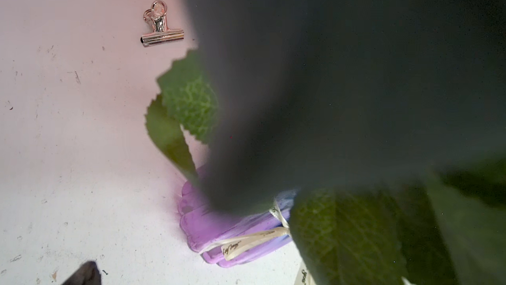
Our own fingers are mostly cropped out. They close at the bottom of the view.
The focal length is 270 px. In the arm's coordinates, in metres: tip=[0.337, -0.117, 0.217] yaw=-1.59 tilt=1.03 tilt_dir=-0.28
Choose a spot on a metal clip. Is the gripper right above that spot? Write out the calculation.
Metal clip: pixel (154, 16)
Where the gripper would land: (135, 282)
Error right in the image ≈ -0.023 m (measured parallel to the ground, though from here the point appears right of the landing spot)
Error up in the image ≈ 0.315 m
Image right, in the arm's axes = (cos(yaw), sin(yaw)) = (cos(-1.59), sin(-1.59)) = (-0.019, -1.000)
Image up, in the arm's axes = (-sin(yaw), cos(yaw)) = (1.000, -0.019)
Move = error right × image right + error up × image up = -0.023 × (-0.019, -1.000) + 0.315 × (1.000, -0.019) = (0.315, 0.017) m
New position = tip + move = (0.337, -0.117) + (0.315, 0.017) = (0.652, -0.100) m
Distance to move = √(0.315² + 0.017²) = 0.315 m
Lined up (within 0.02 m)? 0.315 ≥ 0.02, so no
